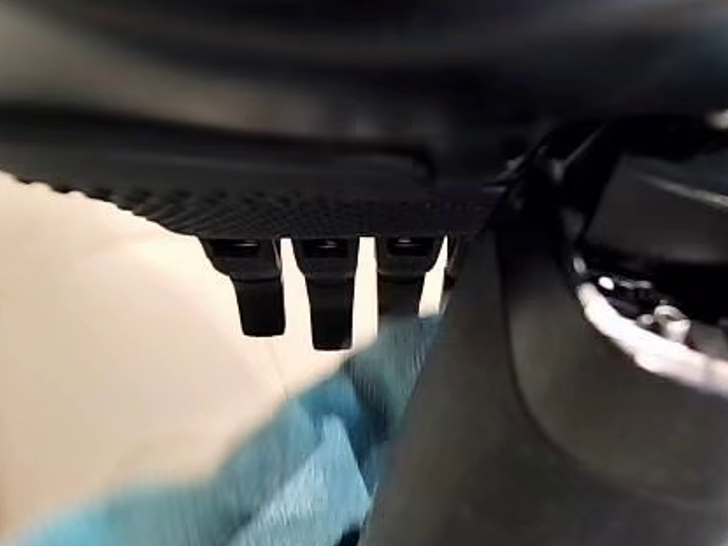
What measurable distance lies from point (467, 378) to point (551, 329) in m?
0.016

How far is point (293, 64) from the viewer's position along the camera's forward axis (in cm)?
5.4

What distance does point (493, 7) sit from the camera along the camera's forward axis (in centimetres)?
5.0

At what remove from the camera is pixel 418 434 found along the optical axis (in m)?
0.078

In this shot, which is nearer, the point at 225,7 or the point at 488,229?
the point at 225,7

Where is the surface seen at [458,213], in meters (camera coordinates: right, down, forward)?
(0.014, -0.008, 0.076)

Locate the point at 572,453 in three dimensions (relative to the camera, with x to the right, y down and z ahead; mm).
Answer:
(24, 21, 59)

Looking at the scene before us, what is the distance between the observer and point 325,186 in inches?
2.77

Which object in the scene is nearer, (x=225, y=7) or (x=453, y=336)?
(x=225, y=7)

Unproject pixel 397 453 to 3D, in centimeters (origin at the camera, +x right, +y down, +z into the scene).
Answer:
(0.5, 2.9, 8.5)

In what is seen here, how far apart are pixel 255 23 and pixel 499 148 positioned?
29 millimetres

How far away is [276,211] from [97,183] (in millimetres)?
23

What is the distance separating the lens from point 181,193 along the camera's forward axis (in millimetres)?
73

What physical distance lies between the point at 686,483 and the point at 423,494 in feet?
0.119

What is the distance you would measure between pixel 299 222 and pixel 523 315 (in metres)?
0.039

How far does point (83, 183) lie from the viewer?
0.223 ft

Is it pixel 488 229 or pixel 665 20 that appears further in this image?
pixel 488 229

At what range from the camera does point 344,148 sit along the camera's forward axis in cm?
6.2

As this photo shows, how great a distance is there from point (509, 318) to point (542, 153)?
0.068ft

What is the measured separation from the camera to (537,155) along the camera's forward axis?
65 millimetres

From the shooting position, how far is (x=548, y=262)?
60 mm
